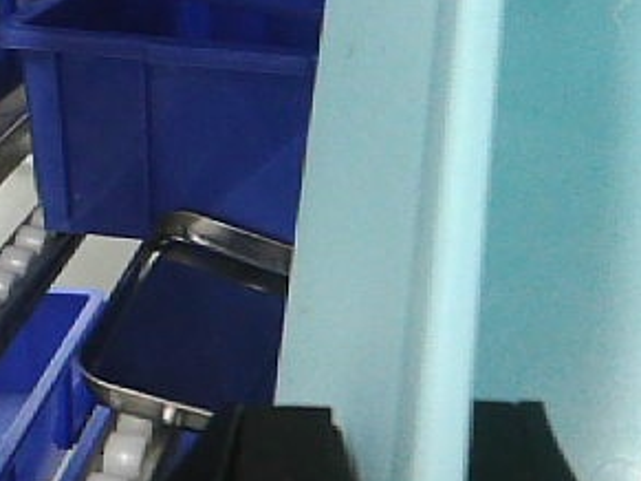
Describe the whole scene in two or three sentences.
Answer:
A large pale turquoise surface with a raised vertical edge fills the right side of the view, with dark gripper parts at the bottom. On the left are blue plastic bins and a shiny metal-rimmed tray with a dark blue interior, near rows of white rollers.
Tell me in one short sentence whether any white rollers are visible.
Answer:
Yes, white rollers can be seen on the left side.
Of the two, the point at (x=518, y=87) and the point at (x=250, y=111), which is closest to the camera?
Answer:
the point at (x=518, y=87)
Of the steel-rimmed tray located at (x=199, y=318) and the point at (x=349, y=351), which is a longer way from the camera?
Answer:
the steel-rimmed tray located at (x=199, y=318)
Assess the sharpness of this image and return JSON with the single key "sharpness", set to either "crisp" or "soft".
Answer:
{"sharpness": "soft"}
